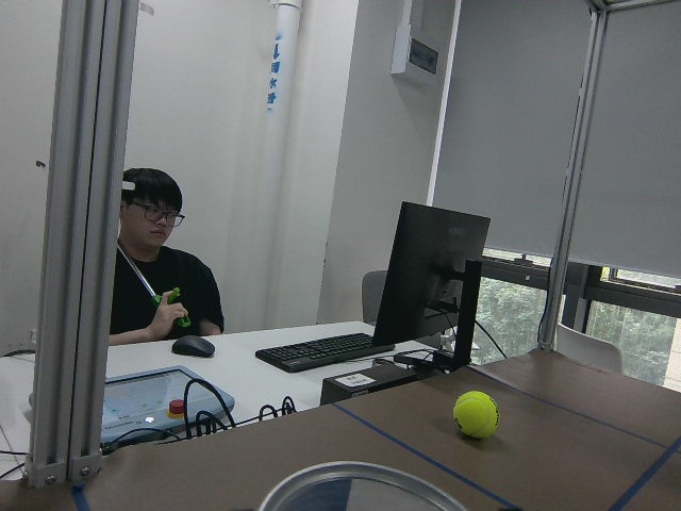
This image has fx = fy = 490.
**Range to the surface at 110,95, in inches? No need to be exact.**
19 in

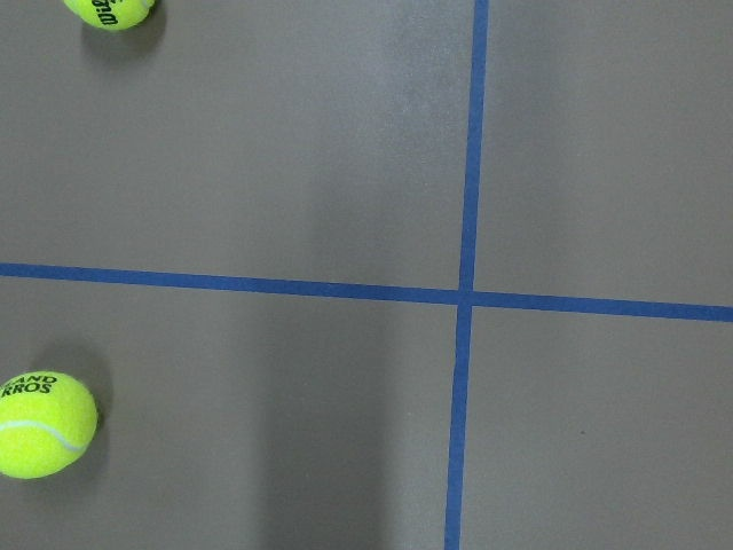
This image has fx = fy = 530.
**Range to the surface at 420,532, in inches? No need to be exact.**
14 in

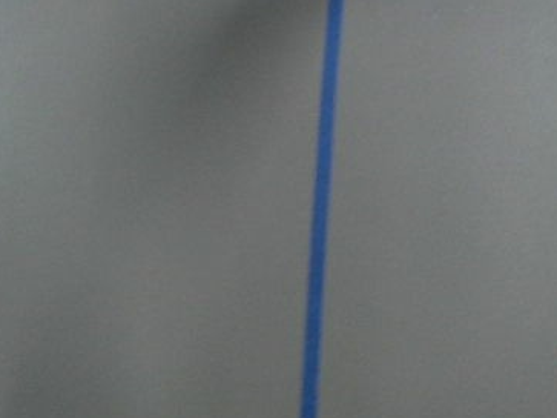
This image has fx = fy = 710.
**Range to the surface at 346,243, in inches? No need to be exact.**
17 in

